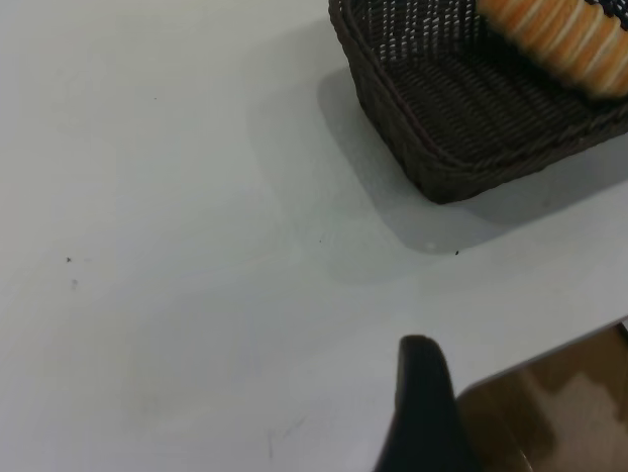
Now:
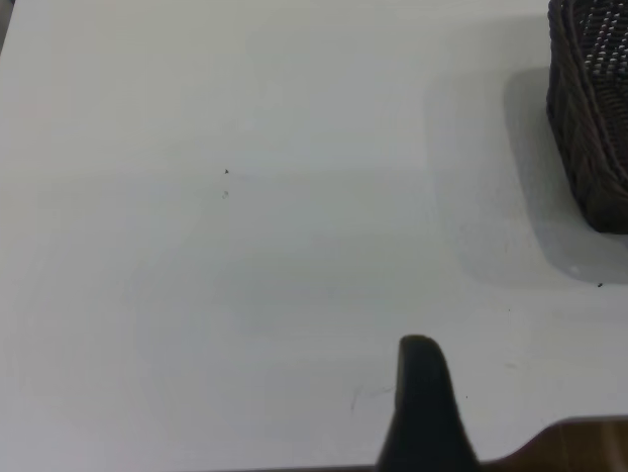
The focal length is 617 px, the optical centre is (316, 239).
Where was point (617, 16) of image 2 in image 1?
[393, 4]
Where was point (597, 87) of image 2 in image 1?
[397, 72]
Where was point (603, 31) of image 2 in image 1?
[386, 21]
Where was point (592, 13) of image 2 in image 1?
[370, 7]
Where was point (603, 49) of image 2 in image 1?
[391, 36]
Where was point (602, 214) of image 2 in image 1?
[436, 190]
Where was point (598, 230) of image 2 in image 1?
[439, 203]
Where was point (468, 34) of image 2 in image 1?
[268, 54]
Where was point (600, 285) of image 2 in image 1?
[457, 253]
